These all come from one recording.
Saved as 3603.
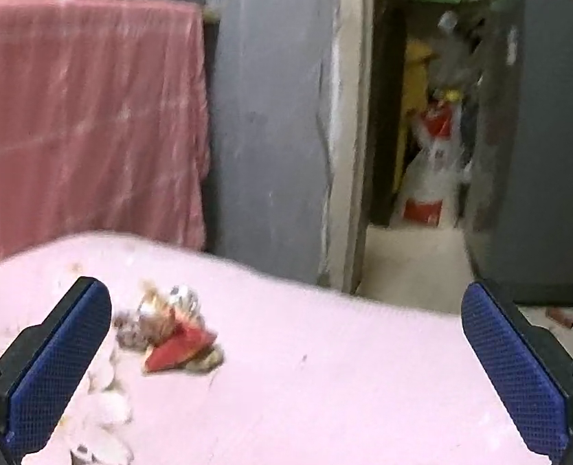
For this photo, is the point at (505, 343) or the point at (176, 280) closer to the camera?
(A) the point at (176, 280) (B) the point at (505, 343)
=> (B)
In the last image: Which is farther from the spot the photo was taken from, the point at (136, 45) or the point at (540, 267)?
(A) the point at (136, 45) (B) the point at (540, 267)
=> (B)
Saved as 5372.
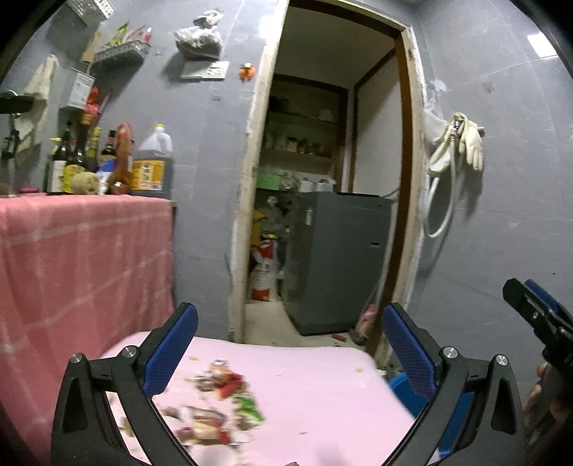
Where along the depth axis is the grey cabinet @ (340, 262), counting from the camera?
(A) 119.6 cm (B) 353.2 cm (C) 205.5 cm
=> (A)
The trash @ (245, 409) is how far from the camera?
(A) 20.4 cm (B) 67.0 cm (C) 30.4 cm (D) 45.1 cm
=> (A)
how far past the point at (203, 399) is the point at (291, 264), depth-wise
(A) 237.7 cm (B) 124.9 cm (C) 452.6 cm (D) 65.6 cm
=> (B)
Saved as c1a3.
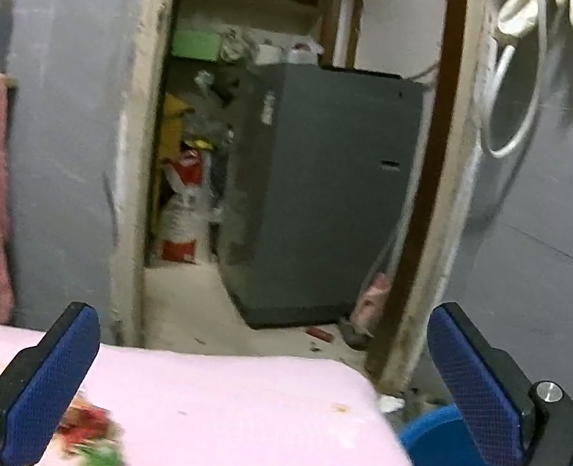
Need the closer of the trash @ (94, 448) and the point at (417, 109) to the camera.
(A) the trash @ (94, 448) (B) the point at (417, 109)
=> (A)
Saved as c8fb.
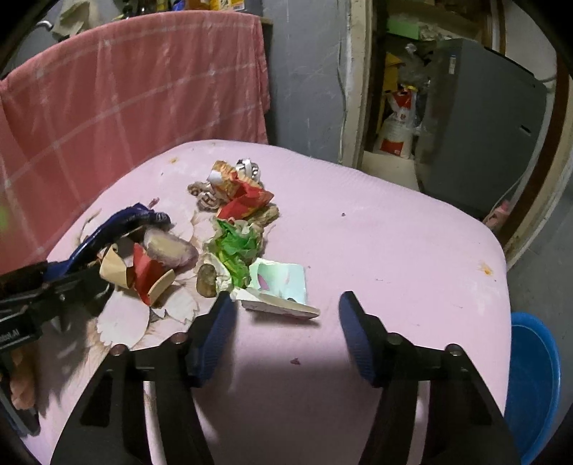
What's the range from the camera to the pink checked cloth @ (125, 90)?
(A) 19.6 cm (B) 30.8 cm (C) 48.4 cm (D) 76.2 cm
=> (A)
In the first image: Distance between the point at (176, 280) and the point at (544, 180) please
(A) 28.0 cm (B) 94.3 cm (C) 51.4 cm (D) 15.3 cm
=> (B)
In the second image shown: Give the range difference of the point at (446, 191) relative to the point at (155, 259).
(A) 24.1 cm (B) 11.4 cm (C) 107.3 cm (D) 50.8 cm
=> (A)
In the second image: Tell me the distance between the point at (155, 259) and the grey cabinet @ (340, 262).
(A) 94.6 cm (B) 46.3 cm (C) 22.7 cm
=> (A)
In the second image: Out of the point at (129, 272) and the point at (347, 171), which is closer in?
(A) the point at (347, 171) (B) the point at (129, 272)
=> (B)
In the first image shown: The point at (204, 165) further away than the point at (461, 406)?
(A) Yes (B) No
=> (A)
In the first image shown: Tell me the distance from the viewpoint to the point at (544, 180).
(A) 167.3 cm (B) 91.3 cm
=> (B)
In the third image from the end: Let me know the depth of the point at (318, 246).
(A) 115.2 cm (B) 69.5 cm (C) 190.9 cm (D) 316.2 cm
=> (A)
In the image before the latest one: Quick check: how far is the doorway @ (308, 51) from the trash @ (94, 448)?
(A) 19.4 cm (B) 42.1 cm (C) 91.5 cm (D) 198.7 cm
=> (D)
